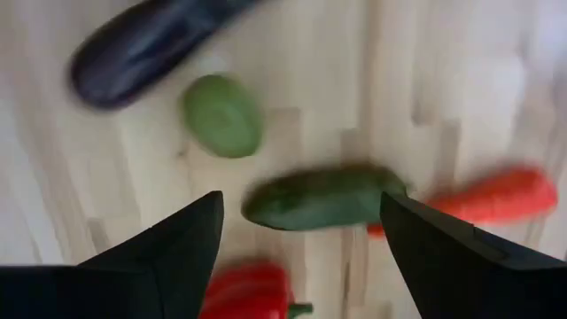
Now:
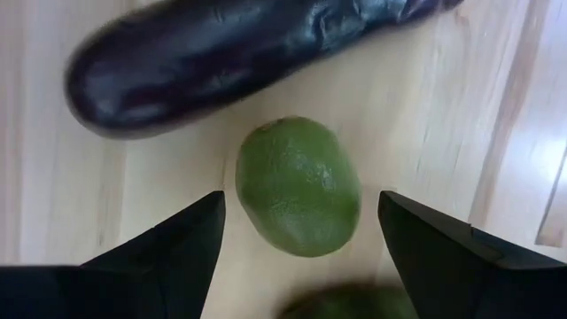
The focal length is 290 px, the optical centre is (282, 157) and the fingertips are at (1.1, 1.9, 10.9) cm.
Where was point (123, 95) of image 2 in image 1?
[106, 83]
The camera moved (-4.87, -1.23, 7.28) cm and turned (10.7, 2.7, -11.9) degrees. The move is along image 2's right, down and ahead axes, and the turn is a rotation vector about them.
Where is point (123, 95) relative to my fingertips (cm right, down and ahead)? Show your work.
In image 1: (106, 83)
Lens distortion: small, but there's too little parallax to triangulate reliably
Estimated depth ≈ 9.4 cm
Right of the camera = (x - centre x) × depth / focal length = (123 - 282) × 9.4 / 290 = -5.2 cm
Down from the camera = (y - centre y) × depth / focal length = (95 - 157) × 9.4 / 290 = -2.0 cm
Offset = (right, down, depth) - fingertips = (-5.2, -2.0, 9.4) - (1.1, 1.9, 10.9) = (-6.3, -3.9, -1.5) cm
Would the fingertips close on that exact spot? no
